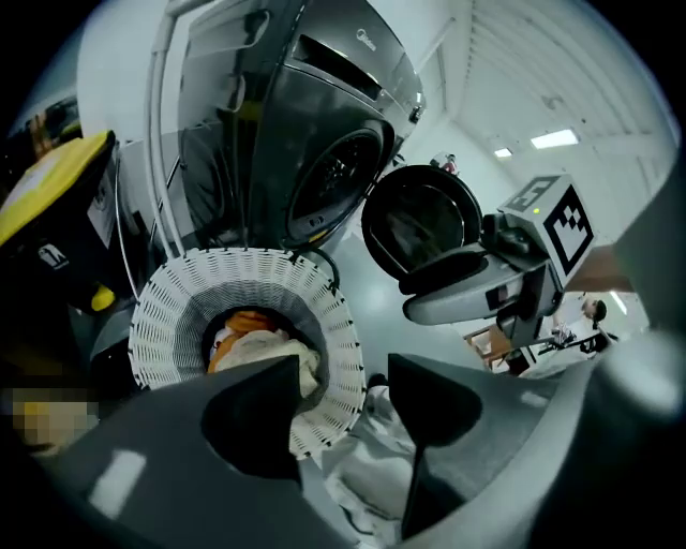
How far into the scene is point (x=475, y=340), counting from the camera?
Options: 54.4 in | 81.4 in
54.4 in
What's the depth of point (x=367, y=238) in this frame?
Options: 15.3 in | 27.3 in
27.3 in
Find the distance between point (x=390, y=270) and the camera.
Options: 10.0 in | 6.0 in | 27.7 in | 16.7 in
27.7 in
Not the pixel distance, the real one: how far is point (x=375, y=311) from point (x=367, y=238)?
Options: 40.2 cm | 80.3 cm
40.2 cm
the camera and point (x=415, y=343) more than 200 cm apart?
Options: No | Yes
No
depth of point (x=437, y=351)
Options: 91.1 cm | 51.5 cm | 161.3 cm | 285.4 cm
91.1 cm
